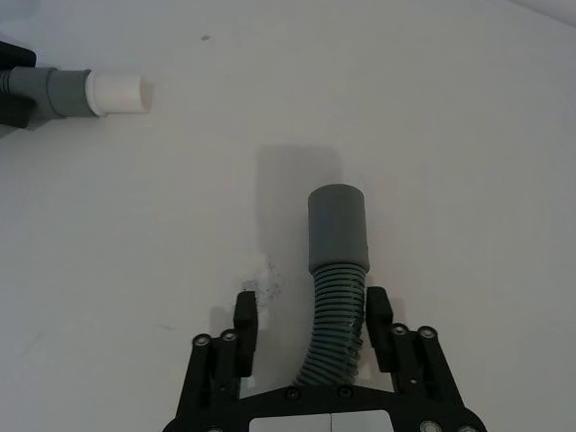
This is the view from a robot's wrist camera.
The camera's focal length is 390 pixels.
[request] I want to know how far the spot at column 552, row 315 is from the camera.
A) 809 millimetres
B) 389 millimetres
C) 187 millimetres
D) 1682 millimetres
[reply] C
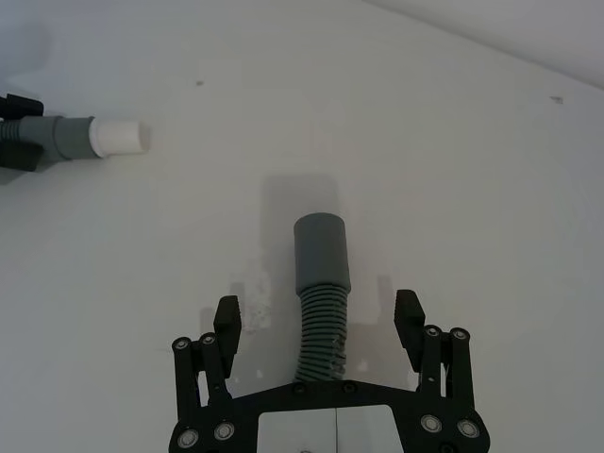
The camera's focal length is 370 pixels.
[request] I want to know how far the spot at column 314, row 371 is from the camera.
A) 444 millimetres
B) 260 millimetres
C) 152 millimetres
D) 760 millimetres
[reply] C
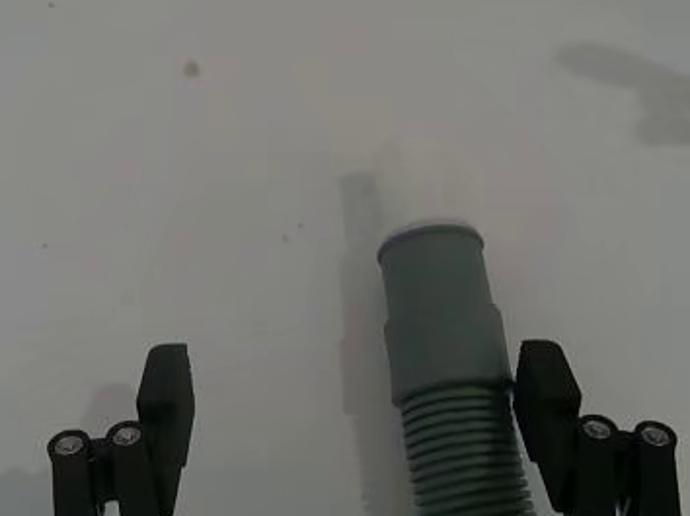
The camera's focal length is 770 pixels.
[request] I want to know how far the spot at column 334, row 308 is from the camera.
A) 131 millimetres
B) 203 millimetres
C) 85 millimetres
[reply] B
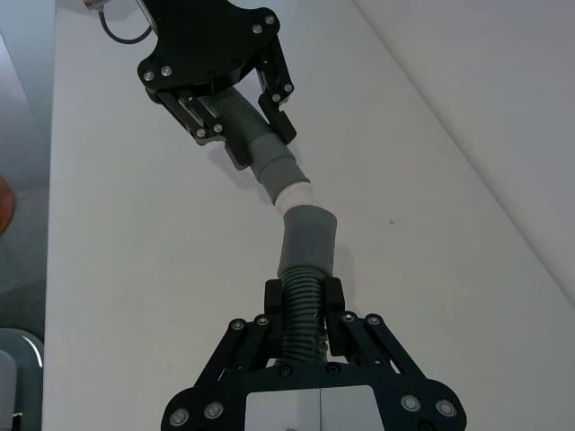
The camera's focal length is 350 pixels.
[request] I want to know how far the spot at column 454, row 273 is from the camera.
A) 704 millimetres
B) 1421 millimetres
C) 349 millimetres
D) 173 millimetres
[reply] C
